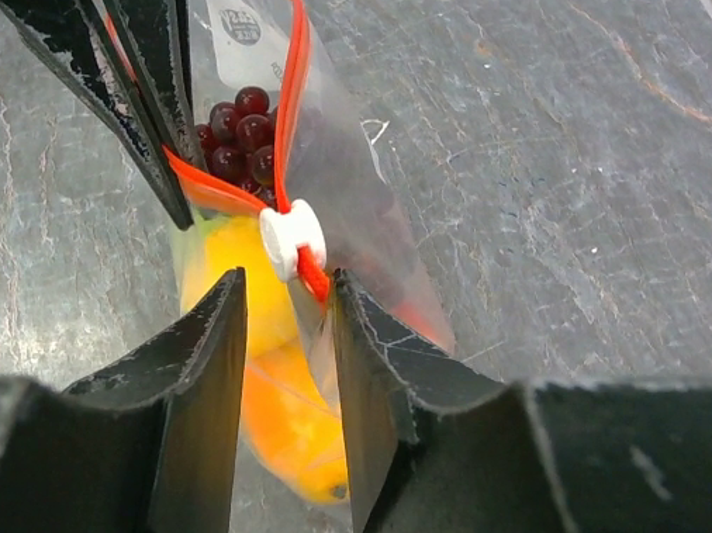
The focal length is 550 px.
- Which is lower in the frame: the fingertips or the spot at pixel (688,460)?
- the spot at pixel (688,460)
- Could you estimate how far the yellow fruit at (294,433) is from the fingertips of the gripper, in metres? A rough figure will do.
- 0.12 m
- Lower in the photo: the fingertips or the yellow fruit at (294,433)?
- the yellow fruit at (294,433)
